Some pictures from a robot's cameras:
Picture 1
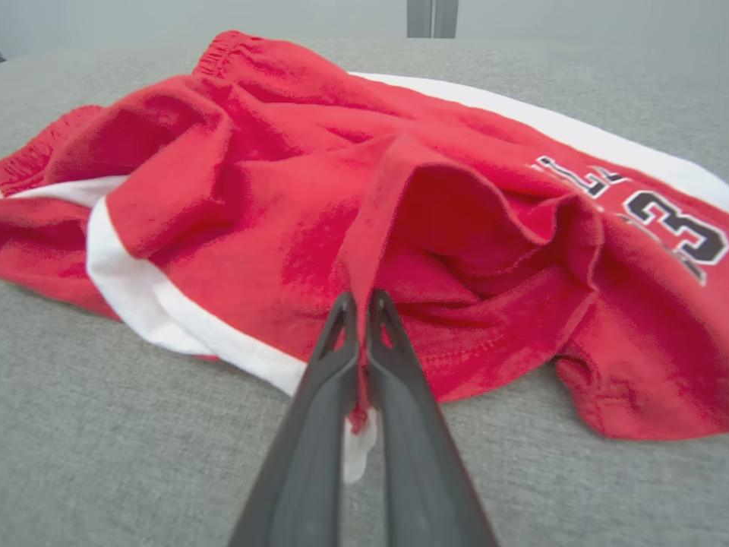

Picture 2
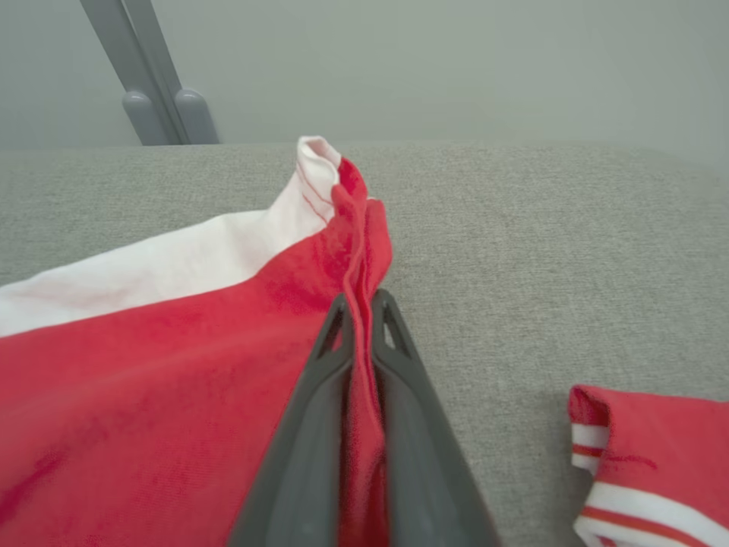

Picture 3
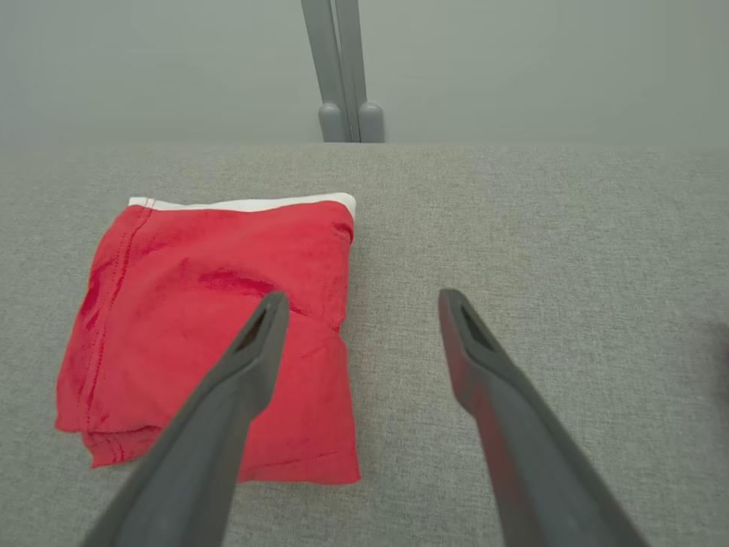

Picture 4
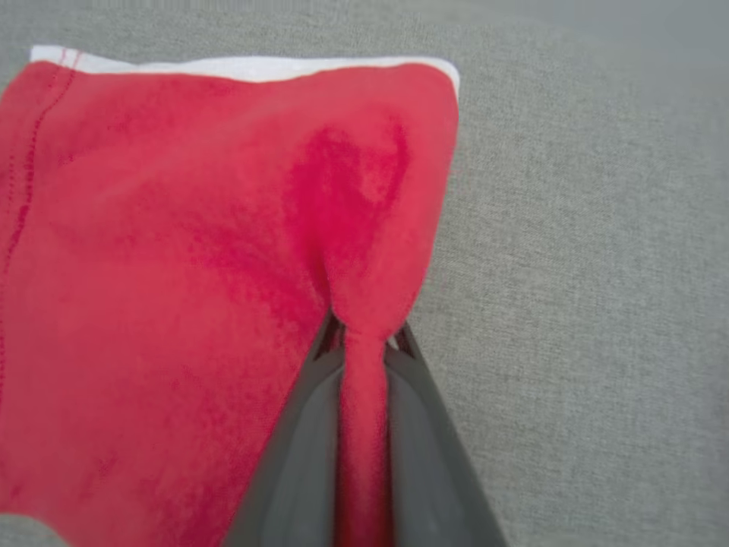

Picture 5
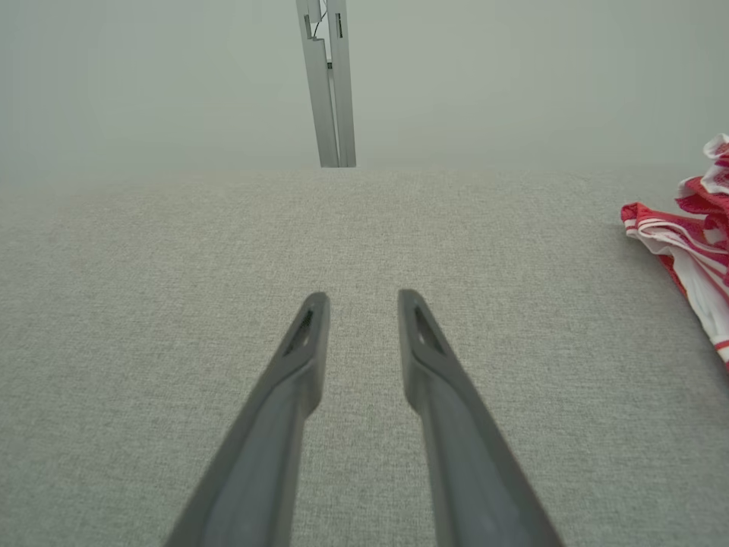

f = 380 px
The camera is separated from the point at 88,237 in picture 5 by 350 mm.
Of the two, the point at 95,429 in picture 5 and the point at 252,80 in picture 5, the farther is the point at 252,80 in picture 5.
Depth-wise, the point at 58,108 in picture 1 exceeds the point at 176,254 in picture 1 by 156 mm.
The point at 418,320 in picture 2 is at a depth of 178 mm.
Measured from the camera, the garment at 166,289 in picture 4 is 139 mm away.
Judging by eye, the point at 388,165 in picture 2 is 242 mm from the camera.
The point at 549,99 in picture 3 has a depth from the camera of 551 mm.
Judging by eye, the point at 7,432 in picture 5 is 205 mm from the camera.
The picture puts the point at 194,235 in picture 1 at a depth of 123 mm.
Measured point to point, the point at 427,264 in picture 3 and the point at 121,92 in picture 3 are 704 mm apart.
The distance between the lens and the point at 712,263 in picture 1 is 114 mm.
